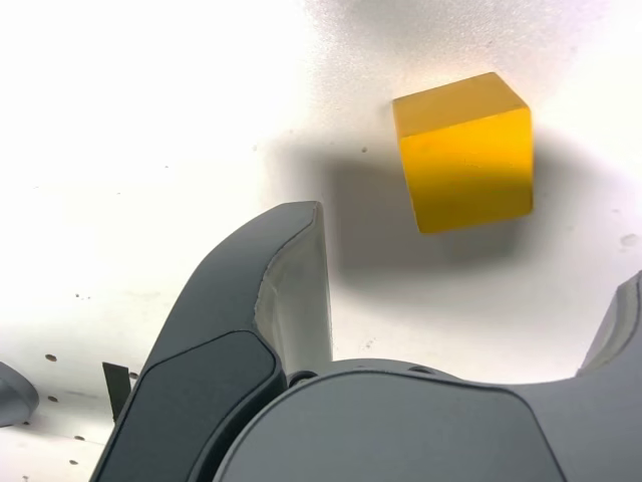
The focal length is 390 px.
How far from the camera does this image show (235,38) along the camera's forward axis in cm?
15.0

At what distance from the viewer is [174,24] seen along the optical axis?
0.489 feet

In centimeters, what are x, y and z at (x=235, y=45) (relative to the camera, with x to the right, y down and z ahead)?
(-3.2, -7.6, 15.2)

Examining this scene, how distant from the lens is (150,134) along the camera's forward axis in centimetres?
17.8

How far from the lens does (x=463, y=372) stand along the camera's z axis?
0.259m

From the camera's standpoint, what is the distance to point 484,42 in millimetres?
142

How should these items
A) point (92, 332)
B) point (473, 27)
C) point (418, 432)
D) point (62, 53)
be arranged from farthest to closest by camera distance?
1. point (92, 332)
2. point (62, 53)
3. point (473, 27)
4. point (418, 432)

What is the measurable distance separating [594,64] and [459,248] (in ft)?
0.306

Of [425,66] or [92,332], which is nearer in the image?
[425,66]

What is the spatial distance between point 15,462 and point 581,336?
56.7 centimetres

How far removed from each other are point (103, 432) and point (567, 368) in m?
0.394

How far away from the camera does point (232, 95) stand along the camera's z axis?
0.163m

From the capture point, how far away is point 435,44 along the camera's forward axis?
0.144 m

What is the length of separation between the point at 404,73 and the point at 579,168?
0.286 feet

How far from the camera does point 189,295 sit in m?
0.085

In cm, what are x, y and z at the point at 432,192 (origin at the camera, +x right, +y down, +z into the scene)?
(4.0, -1.7, 13.7)

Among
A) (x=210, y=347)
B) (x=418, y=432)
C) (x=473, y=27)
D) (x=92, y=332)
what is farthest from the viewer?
(x=92, y=332)

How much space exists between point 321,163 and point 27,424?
0.402 m

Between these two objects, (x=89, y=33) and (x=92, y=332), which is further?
(x=92, y=332)

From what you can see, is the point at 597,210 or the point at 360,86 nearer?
the point at 360,86

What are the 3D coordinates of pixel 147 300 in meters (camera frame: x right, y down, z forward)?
(-0.108, 0.037, 0.247)

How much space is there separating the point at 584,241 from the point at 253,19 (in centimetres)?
18.0

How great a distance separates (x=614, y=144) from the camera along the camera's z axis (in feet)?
0.523
